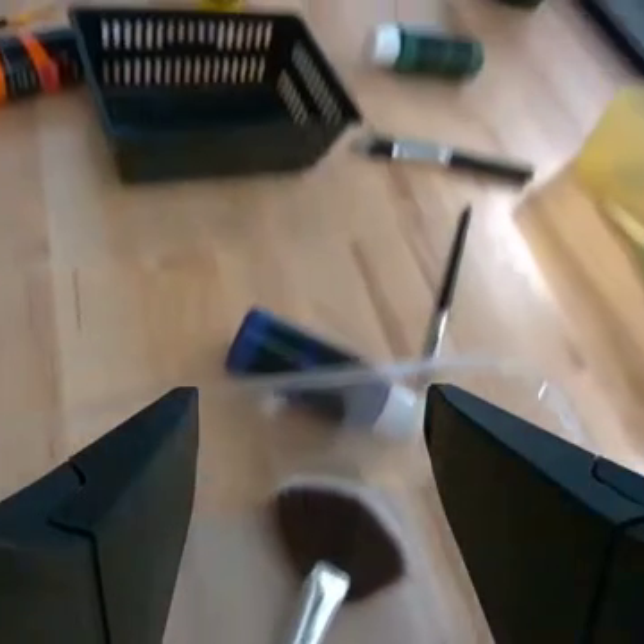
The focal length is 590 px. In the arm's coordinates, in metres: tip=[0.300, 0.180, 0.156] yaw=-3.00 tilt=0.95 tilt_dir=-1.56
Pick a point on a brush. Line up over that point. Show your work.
Brush: at (338, 530)
Going straight down, the gripper lands at: (223, 575)
Error right in the image ≈ 0.049 m
Error up in the image ≈ 0.018 m
Image right, in the arm's axes = (cos(yaw), sin(yaw)) = (cos(-3.00), sin(-3.00)) = (-0.990, -0.141)
Image up, in the arm's axes = (-sin(yaw), cos(yaw)) = (0.141, -0.990)
Move = error right × image right + error up × image up = 0.049 × (-0.990, -0.141) + 0.018 × (0.141, -0.990) = (-0.046, -0.025) m
Target = tip + move = (0.300, 0.180) + (-0.046, -0.025) = (0.254, 0.155) m
Length of the move = √((-0.046)² + (-0.025)²) = 0.052 m
Lined up to begin with (within 0.02 m)? 0.052 ≥ 0.02, so no
